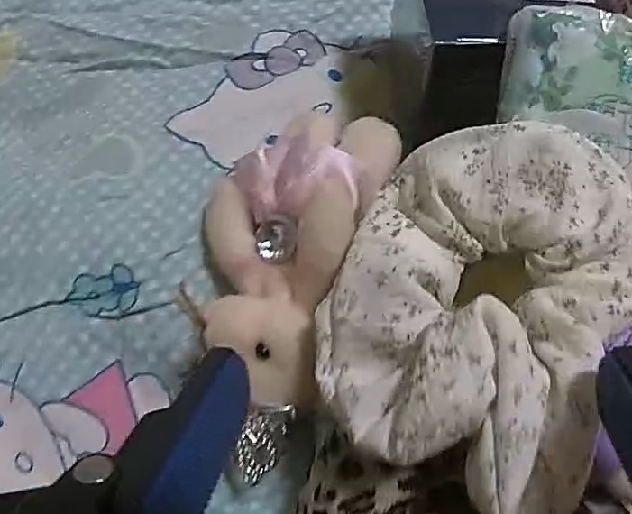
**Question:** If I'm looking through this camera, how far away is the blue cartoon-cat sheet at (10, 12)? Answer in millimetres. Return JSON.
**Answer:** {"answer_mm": 232}

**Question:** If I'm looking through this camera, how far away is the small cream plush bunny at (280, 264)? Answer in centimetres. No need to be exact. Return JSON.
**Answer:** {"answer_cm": 17}

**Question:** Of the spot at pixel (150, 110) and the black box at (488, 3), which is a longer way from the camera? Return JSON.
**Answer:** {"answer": "spot at pixel (150, 110)"}

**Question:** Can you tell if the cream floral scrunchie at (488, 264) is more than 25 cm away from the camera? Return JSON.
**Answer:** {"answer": false}

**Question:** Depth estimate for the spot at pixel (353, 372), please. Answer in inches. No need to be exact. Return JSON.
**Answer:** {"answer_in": 5}

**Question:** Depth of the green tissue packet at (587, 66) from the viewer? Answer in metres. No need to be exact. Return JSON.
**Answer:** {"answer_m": 0.14}

